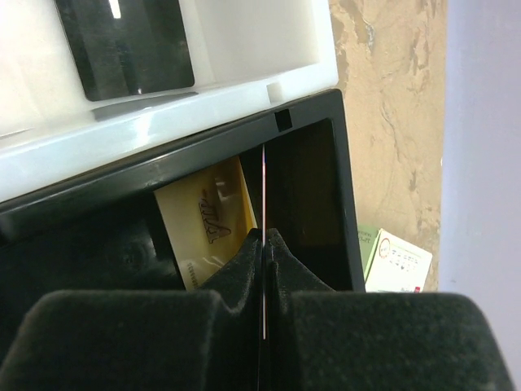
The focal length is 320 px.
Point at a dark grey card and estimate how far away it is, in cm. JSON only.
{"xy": [129, 48], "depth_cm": 14.5}
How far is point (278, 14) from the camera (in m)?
0.12
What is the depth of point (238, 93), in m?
0.10
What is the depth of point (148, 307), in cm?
3.3
